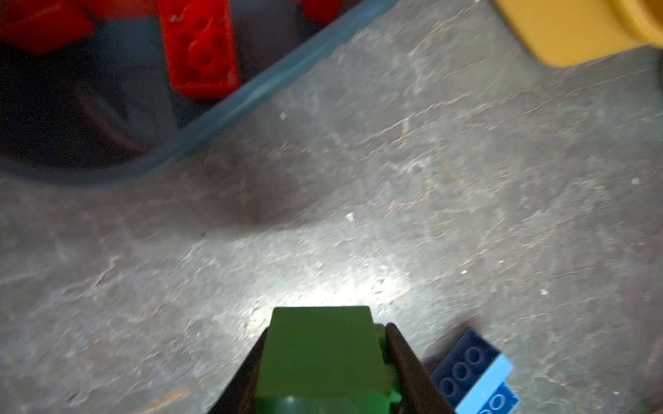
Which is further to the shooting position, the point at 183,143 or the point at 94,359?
the point at 94,359

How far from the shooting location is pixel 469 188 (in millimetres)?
191

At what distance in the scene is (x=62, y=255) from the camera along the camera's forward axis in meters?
0.138

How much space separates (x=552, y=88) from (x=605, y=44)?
0.050 m

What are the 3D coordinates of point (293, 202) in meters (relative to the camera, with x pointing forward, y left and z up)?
(0.163, 0.025, 0.002)

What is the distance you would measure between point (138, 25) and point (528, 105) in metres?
0.281

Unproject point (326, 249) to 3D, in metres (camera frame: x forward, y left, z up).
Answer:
(0.172, 0.002, -0.031)

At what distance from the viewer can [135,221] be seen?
0.144 meters

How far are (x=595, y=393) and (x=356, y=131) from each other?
373 millimetres

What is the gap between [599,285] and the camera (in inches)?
9.30

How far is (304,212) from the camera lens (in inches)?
6.51

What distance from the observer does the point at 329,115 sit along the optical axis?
0.529 feet

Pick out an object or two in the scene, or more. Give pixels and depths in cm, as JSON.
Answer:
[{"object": "green brick", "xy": [319, 351], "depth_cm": 7.1}]

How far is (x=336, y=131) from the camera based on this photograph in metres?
0.164

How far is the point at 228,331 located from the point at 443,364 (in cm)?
18.1

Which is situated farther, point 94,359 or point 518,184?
point 518,184

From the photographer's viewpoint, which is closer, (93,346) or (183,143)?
(183,143)

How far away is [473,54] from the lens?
17.8 centimetres
